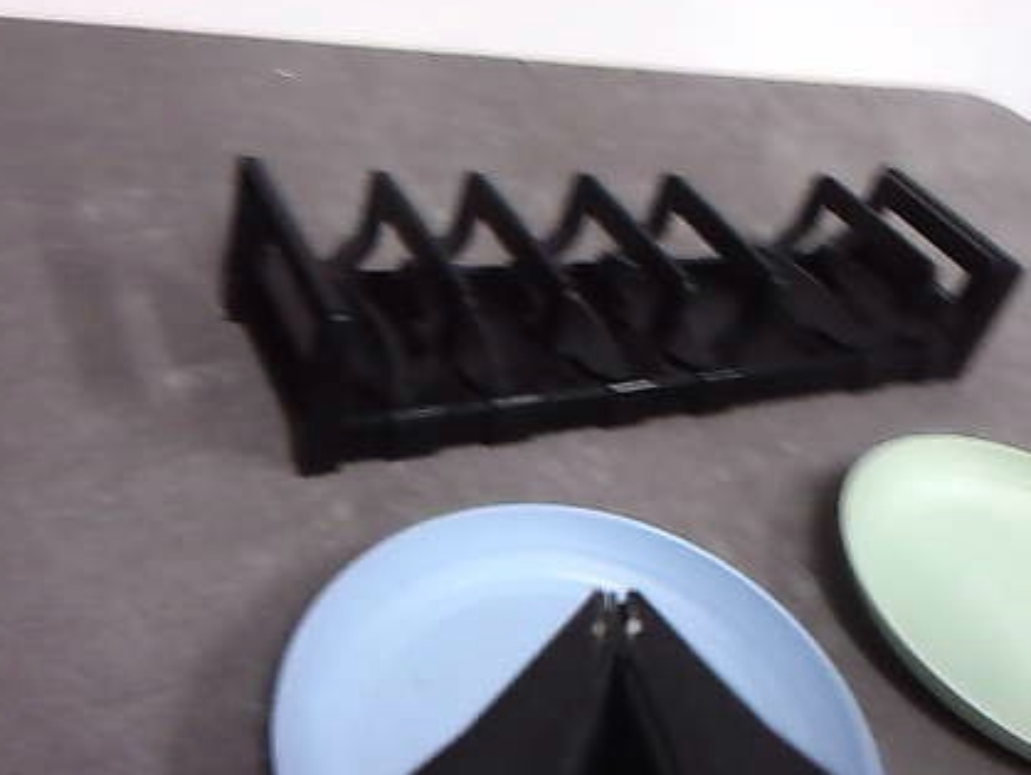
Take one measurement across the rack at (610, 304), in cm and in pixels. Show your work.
True size ~ 41.0 cm
Edges: (227, 315), (989, 326)
Apparent size = sqrt((989 - 227)**2 + (326 - 315)**2) = 762 px
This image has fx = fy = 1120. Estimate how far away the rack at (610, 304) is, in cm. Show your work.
Distance from the camera = focal length * true size / apparent size = 1120 * 41.0 / 762 = 60.3 cm
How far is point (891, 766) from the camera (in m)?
0.42
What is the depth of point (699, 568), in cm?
43.9
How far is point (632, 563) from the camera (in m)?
0.44
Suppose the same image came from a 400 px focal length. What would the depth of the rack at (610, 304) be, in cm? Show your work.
Distance from the camera = focal length * true size / apparent size = 400 * 41.0 / 762 = 21.5 cm
